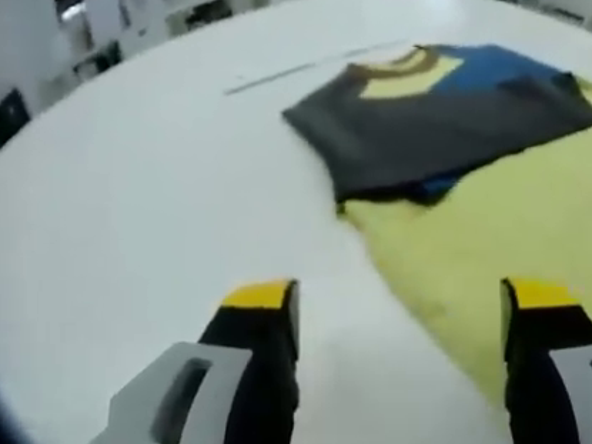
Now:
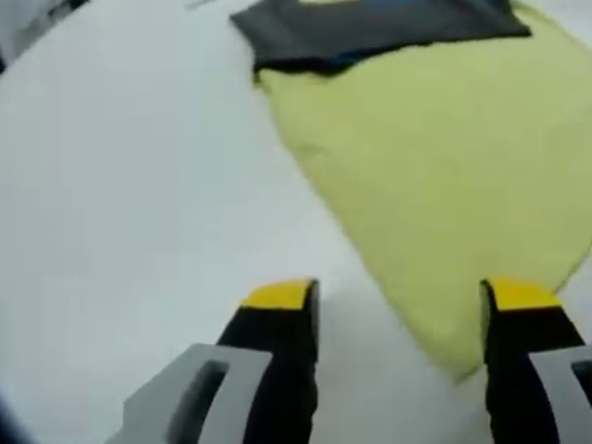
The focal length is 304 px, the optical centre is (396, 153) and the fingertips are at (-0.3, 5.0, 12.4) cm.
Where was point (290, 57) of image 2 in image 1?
[379, 184]
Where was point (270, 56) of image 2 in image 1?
[354, 182]
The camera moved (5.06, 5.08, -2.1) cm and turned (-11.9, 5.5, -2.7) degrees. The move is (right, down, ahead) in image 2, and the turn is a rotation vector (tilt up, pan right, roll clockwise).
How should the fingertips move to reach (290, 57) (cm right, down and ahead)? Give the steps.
Same point in image 1: (379, 184)
Lens distortion: too large to triangulate
Depth: about 22.9 cm
Right of the camera: about -8.6 cm
Down from the camera: about -7.8 cm
From the fingertips = (right, down, depth) - fingertips = (-8.6, -7.8, 22.9) - (-0.3, 5.0, 12.4) = (-8.3, -12.8, 10.5) cm
If I closed now, would that point be between the fingertips? no
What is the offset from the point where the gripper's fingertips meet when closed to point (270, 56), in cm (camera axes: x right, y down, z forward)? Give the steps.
Same point in image 1: (354, 182)
Lens distortion: too large to triangulate
Depth: about 23.0 cm
Right of the camera: about -10.5 cm
Down from the camera: about -8.2 cm
From the fingertips = (right, down, depth) - fingertips = (-10.5, -8.2, 23.0) - (-0.3, 5.0, 12.4) = (-10.2, -13.2, 10.6) cm
If I closed now, would that point be between the fingertips? no
